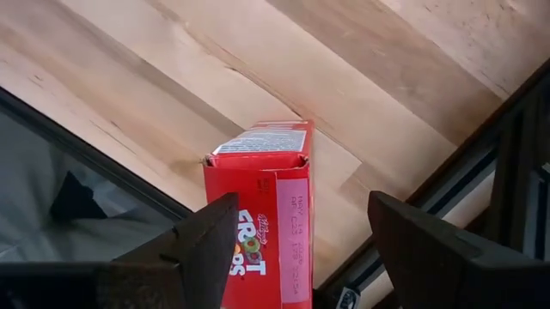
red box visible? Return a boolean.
True
